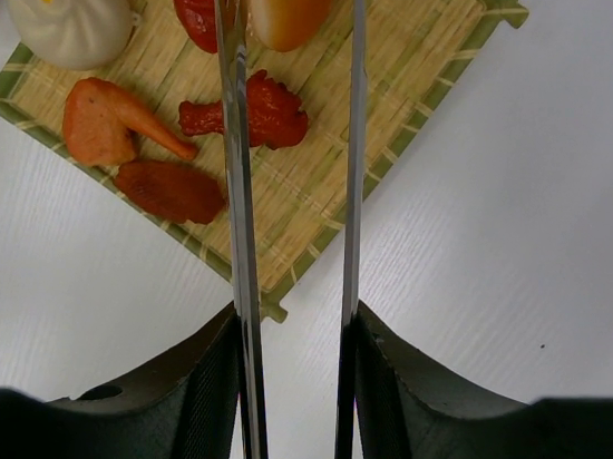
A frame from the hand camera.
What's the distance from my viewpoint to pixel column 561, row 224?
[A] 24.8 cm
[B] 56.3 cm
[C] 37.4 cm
[A] 24.8 cm
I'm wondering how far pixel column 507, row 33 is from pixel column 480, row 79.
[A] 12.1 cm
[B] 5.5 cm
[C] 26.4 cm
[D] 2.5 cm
[D] 2.5 cm
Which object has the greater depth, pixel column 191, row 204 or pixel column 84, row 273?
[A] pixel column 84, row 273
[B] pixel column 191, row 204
[A] pixel column 84, row 273
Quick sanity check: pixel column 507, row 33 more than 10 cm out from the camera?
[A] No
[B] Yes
[B] Yes
